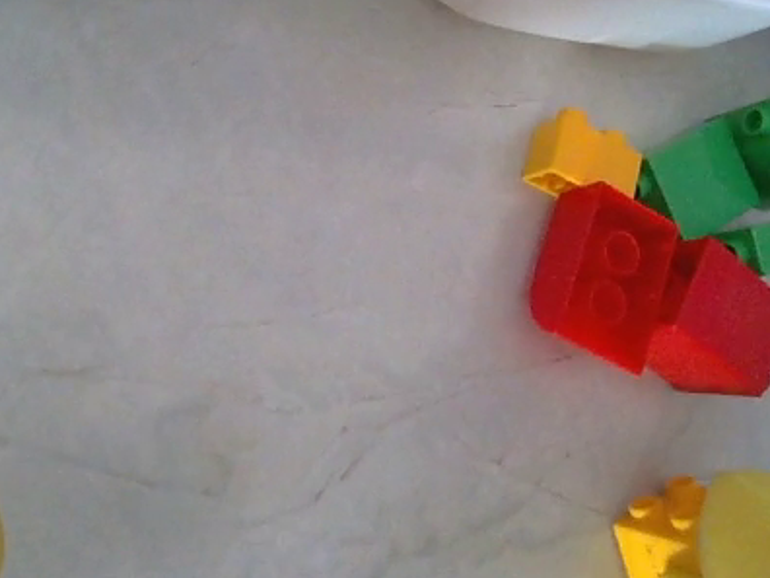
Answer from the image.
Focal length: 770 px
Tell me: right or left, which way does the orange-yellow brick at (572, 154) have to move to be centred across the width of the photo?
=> Left
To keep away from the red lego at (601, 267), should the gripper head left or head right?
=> Left
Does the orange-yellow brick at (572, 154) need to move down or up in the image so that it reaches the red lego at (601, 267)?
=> Down
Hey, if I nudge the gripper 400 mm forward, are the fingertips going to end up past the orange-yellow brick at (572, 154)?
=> Yes
